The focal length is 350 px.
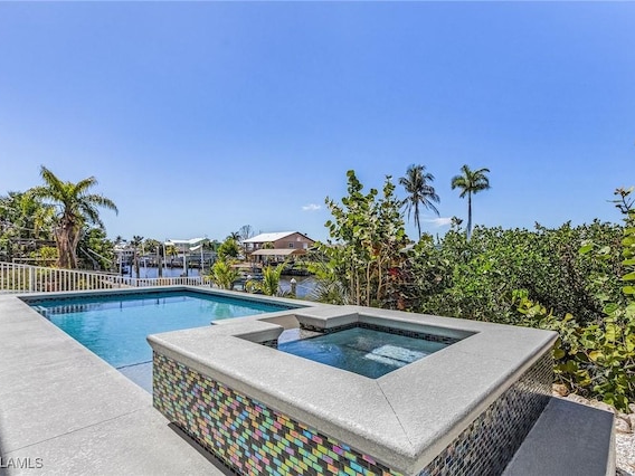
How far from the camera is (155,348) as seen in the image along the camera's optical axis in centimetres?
283

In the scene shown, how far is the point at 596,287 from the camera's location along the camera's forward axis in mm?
3896

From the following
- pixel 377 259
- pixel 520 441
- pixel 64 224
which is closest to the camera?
pixel 520 441

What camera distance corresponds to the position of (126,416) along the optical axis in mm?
2595

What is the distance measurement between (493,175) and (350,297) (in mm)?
37392

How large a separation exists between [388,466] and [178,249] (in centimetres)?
4831

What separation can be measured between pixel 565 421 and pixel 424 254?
129 inches

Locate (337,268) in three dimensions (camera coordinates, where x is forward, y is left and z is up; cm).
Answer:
(629, -35, -55)

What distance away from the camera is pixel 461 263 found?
530cm

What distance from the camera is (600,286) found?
12.2ft

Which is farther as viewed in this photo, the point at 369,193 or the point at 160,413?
the point at 369,193

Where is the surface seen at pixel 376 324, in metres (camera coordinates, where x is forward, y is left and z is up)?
(4.38, -0.73, -1.07)

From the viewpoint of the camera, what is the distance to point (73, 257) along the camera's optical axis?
15048 mm

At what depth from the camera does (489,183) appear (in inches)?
1488

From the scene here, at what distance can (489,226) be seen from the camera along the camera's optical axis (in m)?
5.37

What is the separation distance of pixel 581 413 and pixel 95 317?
8196 mm

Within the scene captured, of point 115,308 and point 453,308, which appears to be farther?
point 115,308

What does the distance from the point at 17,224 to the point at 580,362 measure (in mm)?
26275

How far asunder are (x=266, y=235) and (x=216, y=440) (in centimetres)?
4624

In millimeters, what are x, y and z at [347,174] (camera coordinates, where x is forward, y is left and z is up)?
(6297, -533, 1121)

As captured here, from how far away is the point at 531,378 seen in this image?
2583 millimetres

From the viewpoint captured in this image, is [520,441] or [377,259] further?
[377,259]

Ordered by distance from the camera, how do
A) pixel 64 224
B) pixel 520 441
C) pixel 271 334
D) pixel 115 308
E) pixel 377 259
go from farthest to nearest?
1. pixel 64 224
2. pixel 115 308
3. pixel 377 259
4. pixel 271 334
5. pixel 520 441
